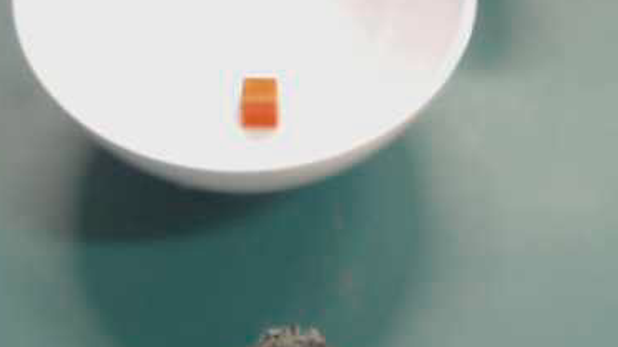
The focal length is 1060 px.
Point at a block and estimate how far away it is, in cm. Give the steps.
Pixel: (261, 100)
Edge pixels: (259, 77), (259, 130)
Apparent size = 130 − 77 = 53 px
Real size ≈ 1.9 cm
Distance from the camera = focal length × real size / apparent size = 1060 × 1.9 / 53 = 38.0 cm
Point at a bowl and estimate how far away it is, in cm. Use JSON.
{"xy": [102, 87], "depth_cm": 36.7}
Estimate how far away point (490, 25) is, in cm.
43.3
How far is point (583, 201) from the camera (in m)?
0.385
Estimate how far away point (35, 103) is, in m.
0.410
